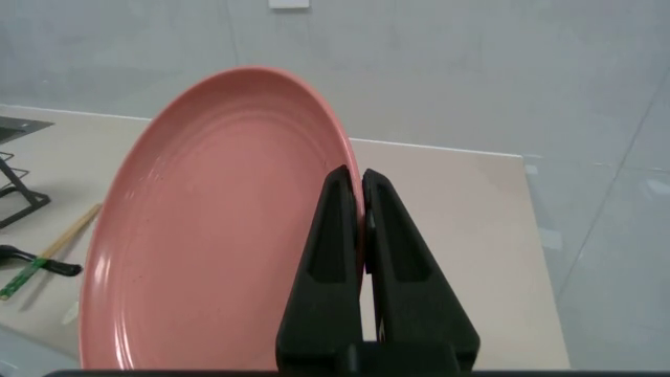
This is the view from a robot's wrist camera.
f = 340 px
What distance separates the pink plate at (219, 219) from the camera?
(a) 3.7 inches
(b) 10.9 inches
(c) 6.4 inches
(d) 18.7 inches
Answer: (c)
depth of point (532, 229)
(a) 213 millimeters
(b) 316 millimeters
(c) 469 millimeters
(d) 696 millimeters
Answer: (c)
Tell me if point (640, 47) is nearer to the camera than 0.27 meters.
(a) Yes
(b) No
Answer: (b)
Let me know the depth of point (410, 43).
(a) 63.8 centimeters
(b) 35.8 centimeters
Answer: (a)
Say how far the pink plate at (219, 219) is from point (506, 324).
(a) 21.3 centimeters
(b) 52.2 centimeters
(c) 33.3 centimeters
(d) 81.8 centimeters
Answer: (c)
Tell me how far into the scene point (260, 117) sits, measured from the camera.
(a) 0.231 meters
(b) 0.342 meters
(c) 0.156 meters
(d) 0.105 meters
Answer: (c)
